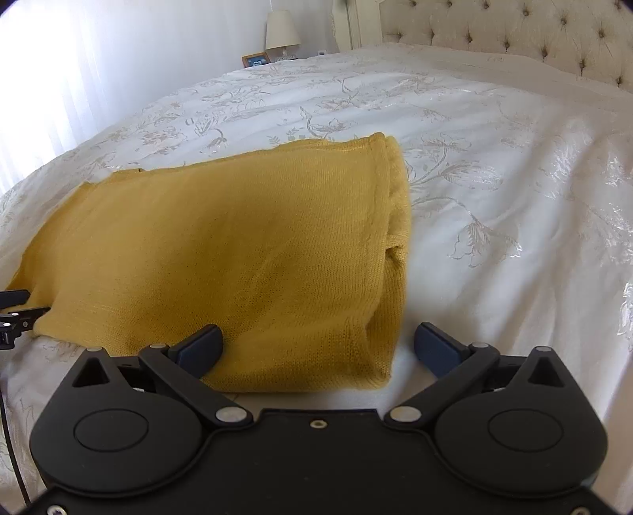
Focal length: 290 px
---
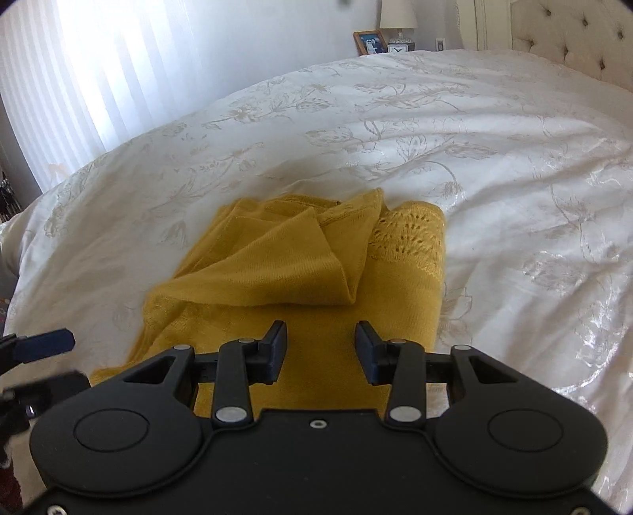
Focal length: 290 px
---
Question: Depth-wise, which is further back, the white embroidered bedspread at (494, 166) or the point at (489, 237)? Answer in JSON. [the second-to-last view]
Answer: {"answer": "white embroidered bedspread at (494, 166)"}

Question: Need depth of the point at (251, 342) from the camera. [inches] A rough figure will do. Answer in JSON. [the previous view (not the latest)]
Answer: {"answer_in": 5}

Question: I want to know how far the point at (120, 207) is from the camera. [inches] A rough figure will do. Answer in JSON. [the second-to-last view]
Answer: {"answer_in": 10}

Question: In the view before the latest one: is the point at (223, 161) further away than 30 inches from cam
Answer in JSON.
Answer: {"answer": false}

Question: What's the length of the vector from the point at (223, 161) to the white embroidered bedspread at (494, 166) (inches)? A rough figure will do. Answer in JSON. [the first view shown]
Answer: {"answer_in": 10}

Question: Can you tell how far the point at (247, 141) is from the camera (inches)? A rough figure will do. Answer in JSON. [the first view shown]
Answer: {"answer_in": 13}

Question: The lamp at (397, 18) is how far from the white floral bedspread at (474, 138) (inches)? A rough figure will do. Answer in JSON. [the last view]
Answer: {"answer_in": 52}

